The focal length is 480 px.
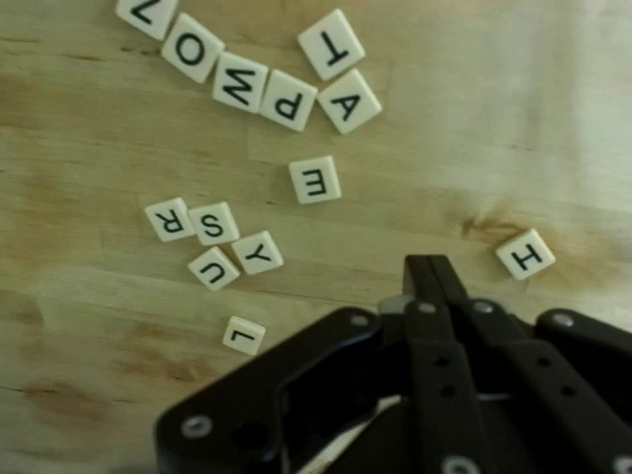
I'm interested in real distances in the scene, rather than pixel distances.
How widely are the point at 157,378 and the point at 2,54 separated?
7.04 inches

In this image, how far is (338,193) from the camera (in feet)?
0.677

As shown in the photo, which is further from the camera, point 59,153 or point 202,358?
point 202,358

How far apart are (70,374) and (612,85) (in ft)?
1.021

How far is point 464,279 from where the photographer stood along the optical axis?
21.9 cm

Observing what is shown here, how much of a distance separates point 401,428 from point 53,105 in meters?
0.198

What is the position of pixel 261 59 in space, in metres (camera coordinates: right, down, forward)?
(-0.021, -0.068, 0.186)

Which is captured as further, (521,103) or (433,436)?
(521,103)

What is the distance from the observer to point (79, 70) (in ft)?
0.657

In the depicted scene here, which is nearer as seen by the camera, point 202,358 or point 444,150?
point 444,150

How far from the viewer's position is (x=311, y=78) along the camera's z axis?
0.610 feet

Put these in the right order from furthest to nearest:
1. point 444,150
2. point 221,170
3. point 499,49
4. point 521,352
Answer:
1. point 221,170
2. point 444,150
3. point 499,49
4. point 521,352

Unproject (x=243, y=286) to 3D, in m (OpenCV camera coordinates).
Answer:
(-0.035, 0.024, 0.241)

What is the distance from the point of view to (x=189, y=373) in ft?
0.905

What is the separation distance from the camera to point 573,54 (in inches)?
6.60

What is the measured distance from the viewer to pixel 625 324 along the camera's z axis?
21.6 cm

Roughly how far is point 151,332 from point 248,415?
0.193 meters

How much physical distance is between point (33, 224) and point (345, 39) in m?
0.176

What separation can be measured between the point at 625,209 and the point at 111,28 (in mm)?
215

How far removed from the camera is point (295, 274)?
232 millimetres

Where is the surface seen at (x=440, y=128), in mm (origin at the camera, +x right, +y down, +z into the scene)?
(49, -43, 188)

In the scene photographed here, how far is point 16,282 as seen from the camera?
263 millimetres

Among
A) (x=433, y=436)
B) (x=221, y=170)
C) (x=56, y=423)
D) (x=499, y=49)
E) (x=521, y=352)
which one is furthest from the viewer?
(x=56, y=423)
